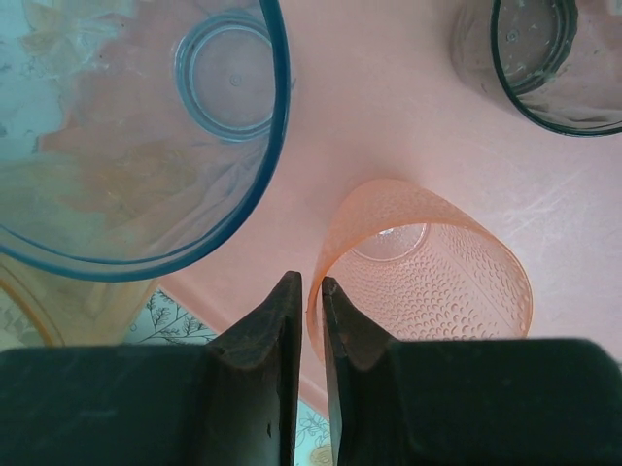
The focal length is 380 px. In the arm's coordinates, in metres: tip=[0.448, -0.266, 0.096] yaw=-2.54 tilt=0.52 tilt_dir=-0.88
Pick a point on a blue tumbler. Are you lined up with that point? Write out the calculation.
Blue tumbler: pixel (146, 136)
Going straight down, the gripper lands at: (319, 219)
Error right in the image ≈ -0.095 m
Error up in the image ≈ 0.048 m
Image right, in the arm's axes = (cos(yaw), sin(yaw)) = (cos(-2.54), sin(-2.54)) = (-0.824, -0.566)
Image up, in the arm's axes = (-sin(yaw), cos(yaw)) = (0.566, -0.824)
Move = error right · image right + error up · image up = -0.095 · (-0.824, -0.566) + 0.048 · (0.566, -0.824) = (0.105, 0.014) m
New position = tip + move = (0.448, -0.266) + (0.105, 0.014) = (0.553, -0.252) m
Length of the move = √(0.105² + 0.014²) = 0.106 m
Lined up (within 0.02 m)? 0.106 ≥ 0.02, so no
